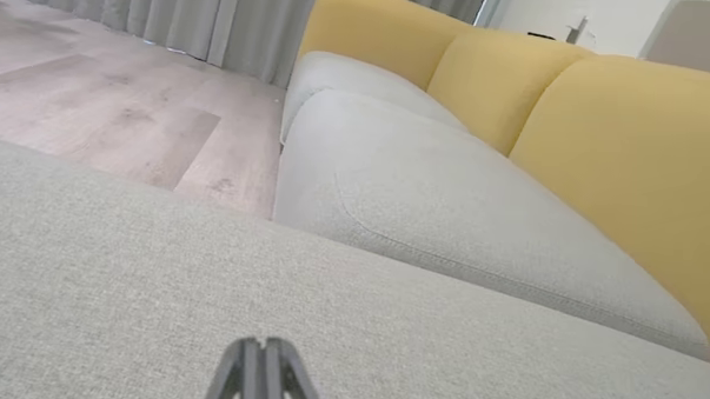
Between point [14, 4] and point [530, 232], the more distant from the lens is point [14, 4].
Between point [658, 210] and point [604, 134], the more distant from the lens is point [604, 134].
Between point [536, 48] and point [186, 379], the more distant from the lens is point [536, 48].
The direct distance between point [14, 4] and point [230, 270] works out to 3.497 m.
As far as I can tell, point [230, 270] is 0.342 m from the camera.
Measured in 3D, the distance from point [604, 134] to point [536, 48] is 0.659 m.
The vector from point [530, 232] to point [186, 379] has a length of 0.691 m.
